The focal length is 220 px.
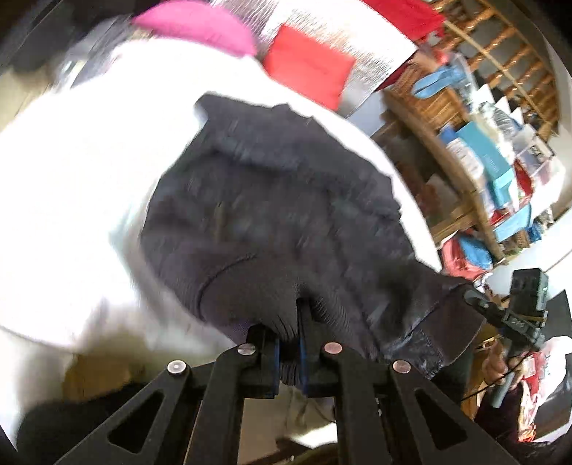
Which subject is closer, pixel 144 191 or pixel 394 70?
pixel 144 191

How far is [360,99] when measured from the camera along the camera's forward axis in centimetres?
107.1

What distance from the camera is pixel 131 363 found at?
0.473 ft

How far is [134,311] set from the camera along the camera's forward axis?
17.4 centimetres

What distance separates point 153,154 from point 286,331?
315mm

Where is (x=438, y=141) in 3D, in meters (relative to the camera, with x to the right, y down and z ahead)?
(0.619, -0.381, 0.699)

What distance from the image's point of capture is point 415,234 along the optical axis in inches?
25.21

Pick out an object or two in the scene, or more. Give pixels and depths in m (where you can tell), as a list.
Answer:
- white sheet (67, 187)
- dark quilted jacket (271, 200)
- red cushion (307, 66): 0.805 m
- pink cushion (198, 26)

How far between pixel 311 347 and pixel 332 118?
94.0cm

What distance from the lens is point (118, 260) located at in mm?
188

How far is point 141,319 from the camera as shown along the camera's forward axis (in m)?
0.174

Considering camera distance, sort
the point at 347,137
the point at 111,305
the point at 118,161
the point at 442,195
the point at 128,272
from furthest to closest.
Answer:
the point at 442,195 > the point at 347,137 > the point at 118,161 > the point at 128,272 > the point at 111,305

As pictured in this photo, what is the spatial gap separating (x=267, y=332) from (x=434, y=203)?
113.3 cm

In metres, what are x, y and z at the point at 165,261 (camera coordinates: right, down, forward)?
(-0.076, 0.017, 0.125)

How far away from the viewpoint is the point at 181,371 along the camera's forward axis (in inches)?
2.24

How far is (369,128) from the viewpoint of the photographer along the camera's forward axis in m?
1.268

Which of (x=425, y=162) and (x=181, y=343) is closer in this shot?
(x=181, y=343)

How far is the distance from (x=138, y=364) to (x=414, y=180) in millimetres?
1295
